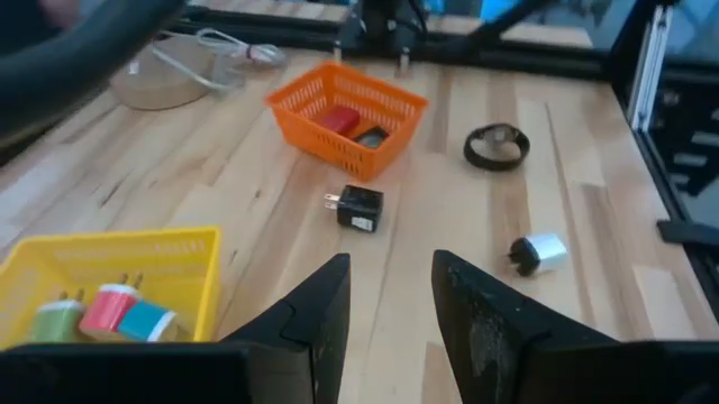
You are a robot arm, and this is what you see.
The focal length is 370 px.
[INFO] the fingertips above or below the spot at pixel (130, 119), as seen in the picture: below
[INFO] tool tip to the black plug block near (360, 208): 0.23 m
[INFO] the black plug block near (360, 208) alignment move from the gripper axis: left by 0.01 m, down by 0.06 m
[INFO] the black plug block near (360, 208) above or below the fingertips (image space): above
